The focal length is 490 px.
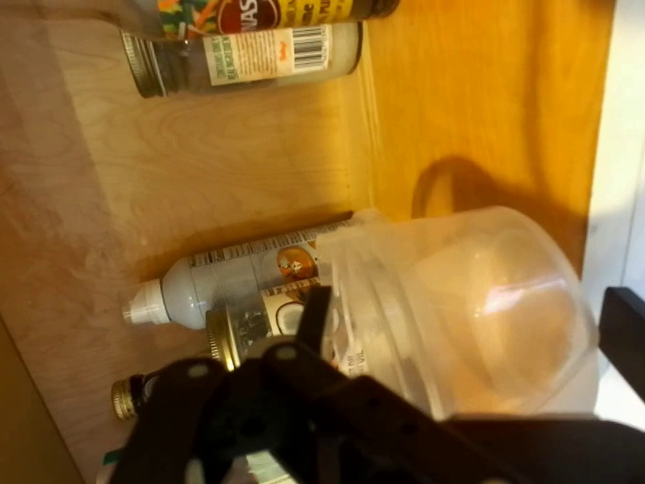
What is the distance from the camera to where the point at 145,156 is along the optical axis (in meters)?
0.380

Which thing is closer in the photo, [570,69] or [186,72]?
[570,69]

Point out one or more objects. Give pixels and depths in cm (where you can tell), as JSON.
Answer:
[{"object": "clear bowl", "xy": [506, 316]}, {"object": "gold-lidded jar", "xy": [250, 330], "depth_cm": 32.1}, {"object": "white-capped bottle", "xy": [250, 266], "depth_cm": 37.4}]

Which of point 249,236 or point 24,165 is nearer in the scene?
point 24,165

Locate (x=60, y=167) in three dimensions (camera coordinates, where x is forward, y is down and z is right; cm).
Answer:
(36.8, -5.3, -18.4)

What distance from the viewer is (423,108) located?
258 millimetres

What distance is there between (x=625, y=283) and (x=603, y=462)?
115mm

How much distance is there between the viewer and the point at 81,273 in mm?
401

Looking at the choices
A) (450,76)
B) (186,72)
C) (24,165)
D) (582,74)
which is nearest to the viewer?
(582,74)

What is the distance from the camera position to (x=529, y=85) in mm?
171

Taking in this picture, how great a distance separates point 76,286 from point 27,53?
16.9cm

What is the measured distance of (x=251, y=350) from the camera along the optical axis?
316 millimetres

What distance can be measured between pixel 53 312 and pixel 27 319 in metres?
0.019

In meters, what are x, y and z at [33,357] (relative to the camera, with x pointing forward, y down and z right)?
(0.417, 0.093, -0.229)

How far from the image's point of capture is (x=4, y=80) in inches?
13.38

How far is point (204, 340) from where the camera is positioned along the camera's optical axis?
0.451 meters

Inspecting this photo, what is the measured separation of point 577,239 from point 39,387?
1.420 ft

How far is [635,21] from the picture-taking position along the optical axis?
133mm
